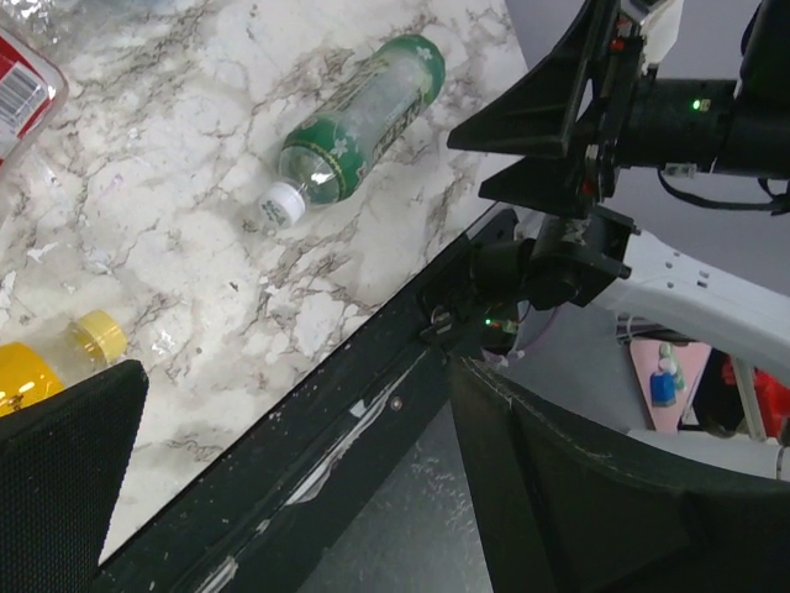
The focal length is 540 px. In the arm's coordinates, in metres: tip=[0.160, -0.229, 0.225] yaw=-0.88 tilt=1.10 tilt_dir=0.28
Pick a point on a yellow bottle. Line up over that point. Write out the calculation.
Yellow bottle: pixel (21, 373)
Spot straight below the gripper: (77, 357)
Error right in the image ≈ -0.038 m
Error up in the image ≈ -0.006 m
Image right, in the arm's axes = (cos(yaw), sin(yaw)) = (cos(-0.88), sin(-0.88)) = (0.637, -0.771)
Image up, in the arm's axes = (-sin(yaw), cos(yaw)) = (0.771, 0.637)
Move = error right × image right + error up × image up = -0.038 × (0.637, -0.771) + (-0.006) × (0.771, 0.637) = (-0.029, 0.025) m
Target = tip + move = (0.160, -0.229) + (-0.029, 0.025) = (0.131, -0.204) m
Distance to move = √((-0.029)² + 0.025²) = 0.038 m
Lined up before the move (within 0.02 m)? 0.038 ≥ 0.02, so no
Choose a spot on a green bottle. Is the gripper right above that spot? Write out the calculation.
Green bottle: pixel (333, 148)
Spot straight below the gripper: (77, 357)
Error right in the image ≈ 0.148 m
Error up in the image ≈ 0.144 m
Image right, in the arm's axes = (cos(yaw), sin(yaw)) = (cos(-0.88), sin(-0.88)) = (0.637, -0.771)
Image up, in the arm's axes = (-sin(yaw), cos(yaw)) = (0.771, 0.637)
Move = error right × image right + error up × image up = 0.148 × (0.637, -0.771) + 0.144 × (0.771, 0.637) = (0.205, -0.022) m
Target = tip + move = (0.160, -0.229) + (0.205, -0.022) = (0.365, -0.251) m
Distance to move = √(0.205² + (-0.022)²) = 0.206 m
Lined up (within 0.02 m)? 0.206 ≥ 0.02, so no
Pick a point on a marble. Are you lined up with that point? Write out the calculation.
Marble: pixel (130, 240)
Spot straight below the gripper: (77, 357)
Error right in the image ≈ 0.029 m
Error up in the image ≈ 0.075 m
Image right, in the arm's axes = (cos(yaw), sin(yaw)) = (cos(-0.88), sin(-0.88)) = (0.637, -0.771)
Image up, in the arm's axes = (-sin(yaw), cos(yaw)) = (0.771, 0.637)
Move = error right × image right + error up × image up = 0.029 × (0.637, -0.771) + 0.075 × (0.771, 0.637) = (0.076, 0.025) m
Target = tip + move = (0.160, -0.229) + (0.076, 0.025) = (0.236, -0.204) m
Distance to move = √(0.076² + 0.025²) = 0.080 m
Lined up (within 0.02 m)? 0.080 ≥ 0.02, so no
